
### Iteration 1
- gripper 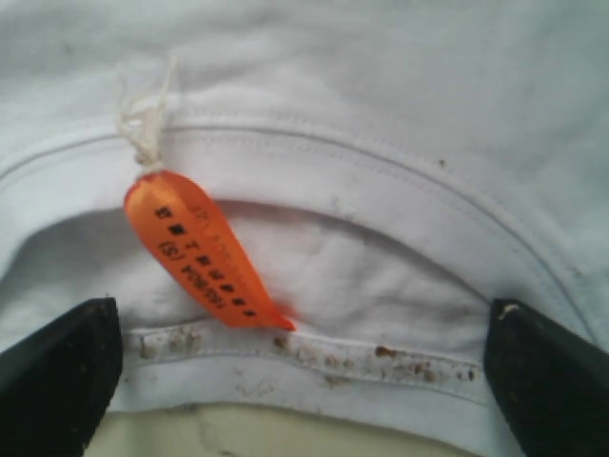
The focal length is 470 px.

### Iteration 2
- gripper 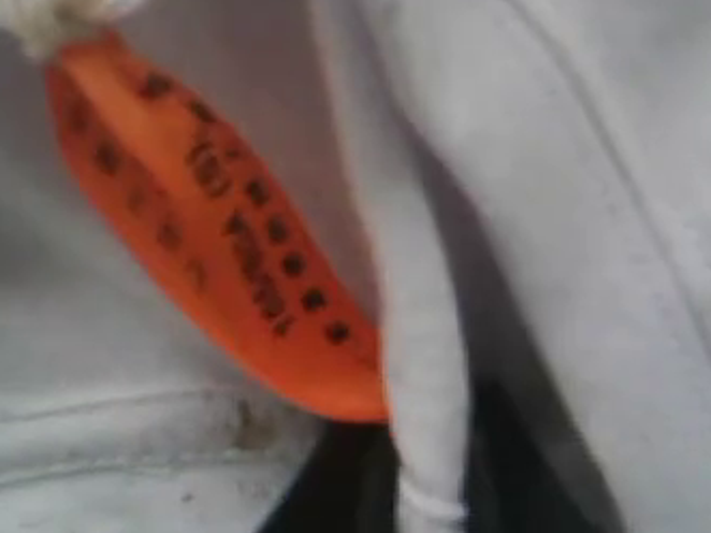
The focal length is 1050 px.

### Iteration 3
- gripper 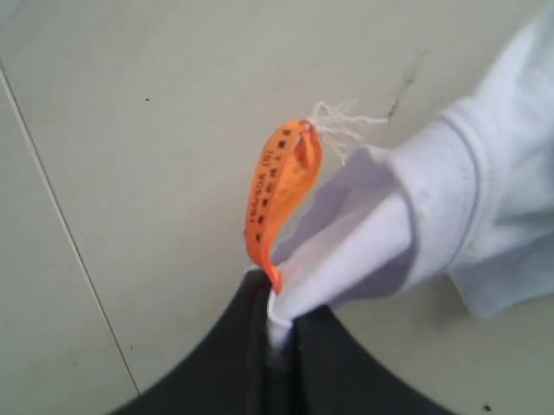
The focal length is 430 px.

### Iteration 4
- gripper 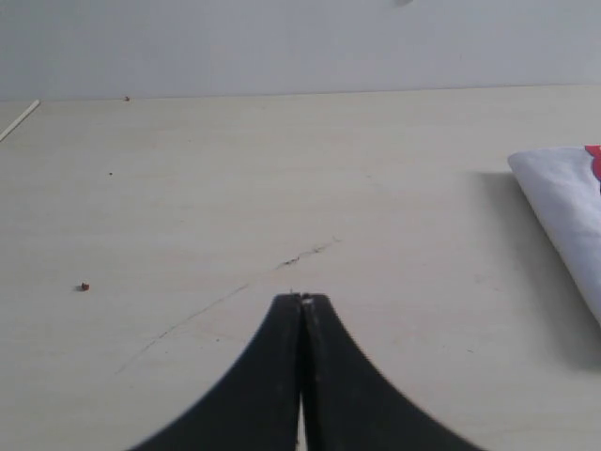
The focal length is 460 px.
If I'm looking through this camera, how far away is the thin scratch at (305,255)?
387mm.
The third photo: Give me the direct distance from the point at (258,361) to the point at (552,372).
308mm.
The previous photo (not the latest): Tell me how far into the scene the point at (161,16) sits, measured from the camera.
421mm.
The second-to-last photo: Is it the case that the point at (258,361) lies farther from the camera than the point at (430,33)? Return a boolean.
False
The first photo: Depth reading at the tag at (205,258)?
103mm.
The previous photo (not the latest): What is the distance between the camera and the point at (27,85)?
497mm.
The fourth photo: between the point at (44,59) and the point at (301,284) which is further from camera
The point at (44,59).
